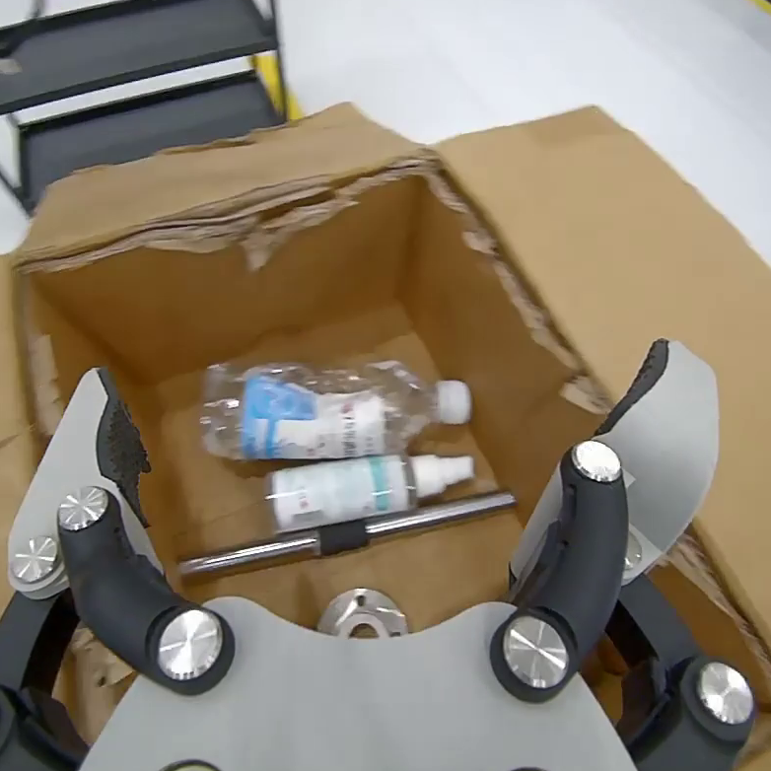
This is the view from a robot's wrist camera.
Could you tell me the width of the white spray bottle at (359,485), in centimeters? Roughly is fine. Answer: The white spray bottle at (359,485): about 4 cm.
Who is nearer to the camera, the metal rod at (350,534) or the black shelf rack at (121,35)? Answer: The nearer one is the metal rod.
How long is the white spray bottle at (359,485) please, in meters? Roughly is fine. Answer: About 0.13 m.
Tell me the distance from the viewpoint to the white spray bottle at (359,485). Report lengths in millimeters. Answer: 300 mm or so.
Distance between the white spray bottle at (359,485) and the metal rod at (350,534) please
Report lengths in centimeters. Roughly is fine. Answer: Roughly 3 cm.
